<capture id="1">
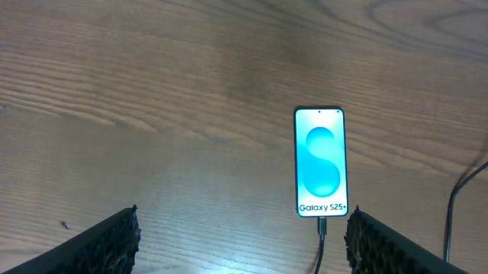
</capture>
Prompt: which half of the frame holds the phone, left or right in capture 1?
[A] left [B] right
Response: B

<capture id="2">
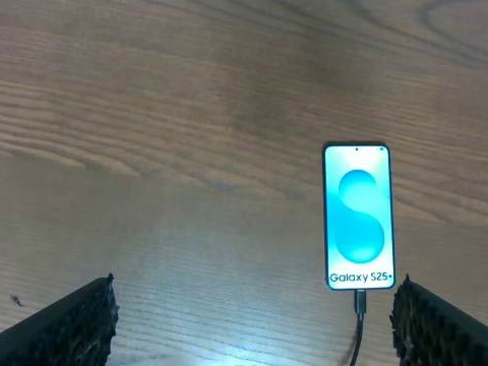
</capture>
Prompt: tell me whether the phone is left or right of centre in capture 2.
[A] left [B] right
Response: B

